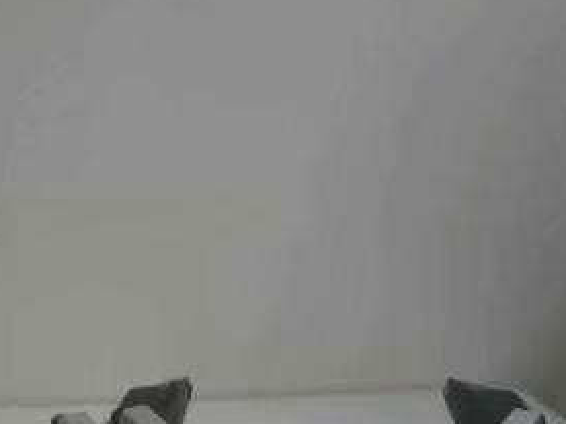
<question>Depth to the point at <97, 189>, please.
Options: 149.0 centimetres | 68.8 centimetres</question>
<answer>68.8 centimetres</answer>
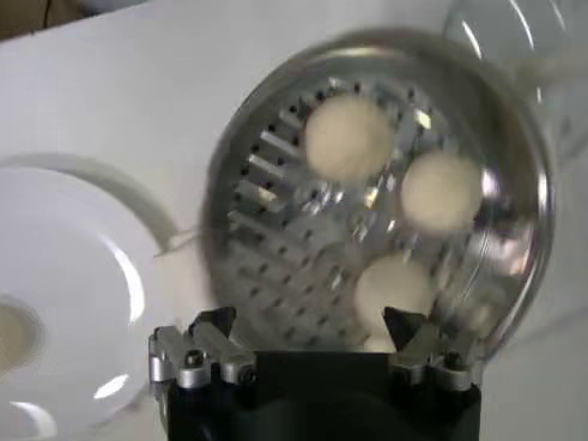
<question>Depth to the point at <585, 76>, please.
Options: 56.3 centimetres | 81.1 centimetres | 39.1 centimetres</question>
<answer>56.3 centimetres</answer>
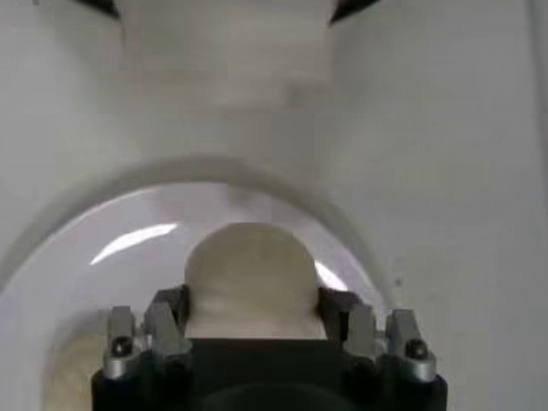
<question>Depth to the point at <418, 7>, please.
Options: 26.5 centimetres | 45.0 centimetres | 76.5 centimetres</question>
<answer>45.0 centimetres</answer>
